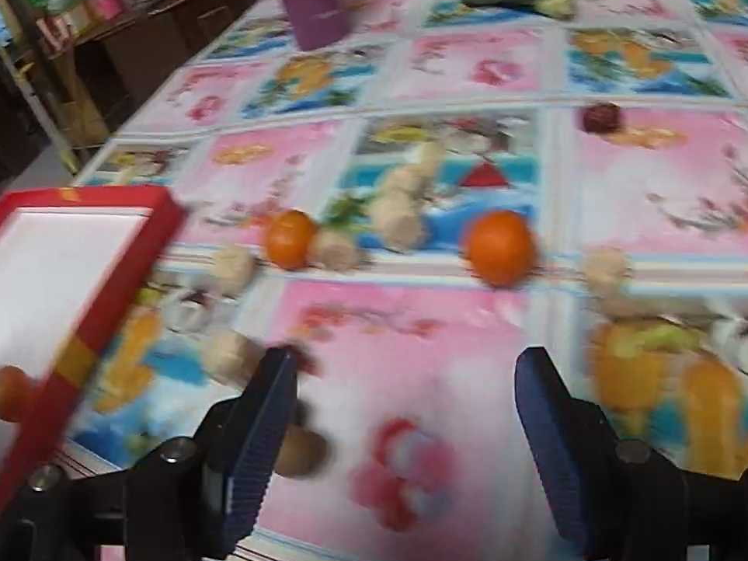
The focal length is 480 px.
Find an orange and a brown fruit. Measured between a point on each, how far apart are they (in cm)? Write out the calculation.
Orange: pixel (496, 244), depth ≈ 19.8 cm
Brown fruit: pixel (9, 388), depth ≈ 19.7 cm
Difference across the image ≈ 28.1 cm
Depth difference = 19.8 − 19.7 = 0.1 cm
Distance = √(difference across the image² + depth difference²) = √(28.1² + 0.1²) = 28.1 cm
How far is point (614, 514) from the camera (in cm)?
6.0
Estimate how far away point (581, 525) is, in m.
0.06
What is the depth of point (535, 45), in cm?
37.8
